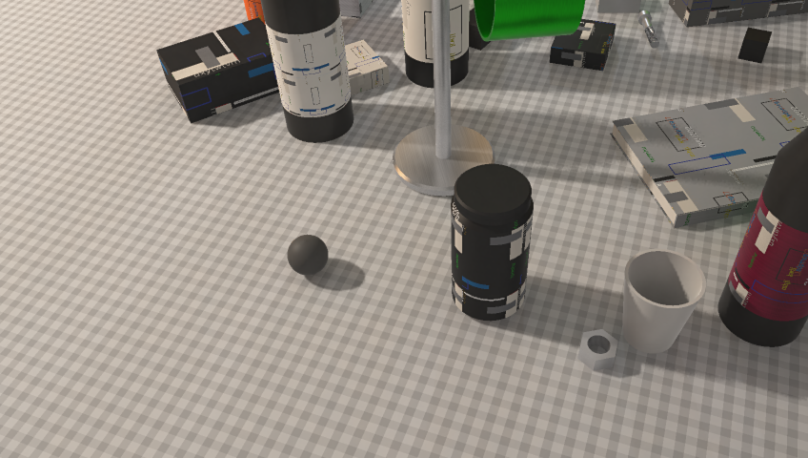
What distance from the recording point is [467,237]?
0.652 metres

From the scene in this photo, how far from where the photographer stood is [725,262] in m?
0.767

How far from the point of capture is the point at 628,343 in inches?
27.73

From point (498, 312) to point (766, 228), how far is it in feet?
0.806

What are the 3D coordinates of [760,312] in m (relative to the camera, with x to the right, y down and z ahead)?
(0.320, 0.075, 0.666)

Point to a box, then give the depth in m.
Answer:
(584, 46), 1.016 m

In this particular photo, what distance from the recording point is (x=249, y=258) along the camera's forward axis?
0.808 m

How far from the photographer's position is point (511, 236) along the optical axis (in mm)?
643

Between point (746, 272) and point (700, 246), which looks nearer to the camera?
point (746, 272)

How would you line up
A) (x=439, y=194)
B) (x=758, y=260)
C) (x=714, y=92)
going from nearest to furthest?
(x=758, y=260) < (x=439, y=194) < (x=714, y=92)

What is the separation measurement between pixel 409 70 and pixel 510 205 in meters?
0.440

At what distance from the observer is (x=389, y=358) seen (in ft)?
2.319

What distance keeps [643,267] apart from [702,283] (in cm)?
5.7

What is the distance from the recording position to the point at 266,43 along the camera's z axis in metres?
0.999

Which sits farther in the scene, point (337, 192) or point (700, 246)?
point (337, 192)

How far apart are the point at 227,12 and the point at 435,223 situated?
0.584 metres

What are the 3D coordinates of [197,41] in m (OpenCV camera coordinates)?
(-0.281, -0.255, 1.012)

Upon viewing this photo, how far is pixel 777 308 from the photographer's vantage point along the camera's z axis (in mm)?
654
